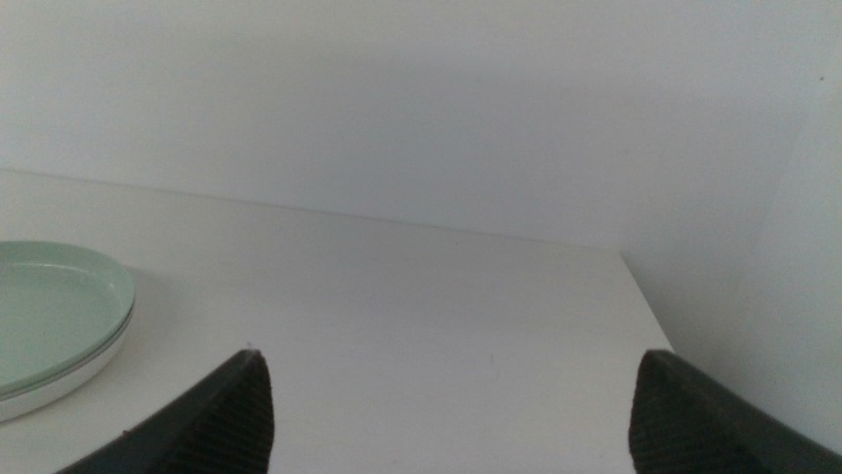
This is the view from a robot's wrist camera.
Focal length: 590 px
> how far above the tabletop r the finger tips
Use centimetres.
19.1
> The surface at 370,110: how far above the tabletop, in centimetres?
11.2
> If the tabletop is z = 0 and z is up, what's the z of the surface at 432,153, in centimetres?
7.8
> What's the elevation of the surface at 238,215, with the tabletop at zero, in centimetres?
0.0
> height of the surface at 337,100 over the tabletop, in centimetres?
11.7
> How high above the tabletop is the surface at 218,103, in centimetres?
9.4
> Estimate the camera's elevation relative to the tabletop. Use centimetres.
26.9
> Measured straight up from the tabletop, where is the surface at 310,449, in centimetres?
0.0
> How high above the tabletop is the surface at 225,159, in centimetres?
3.5
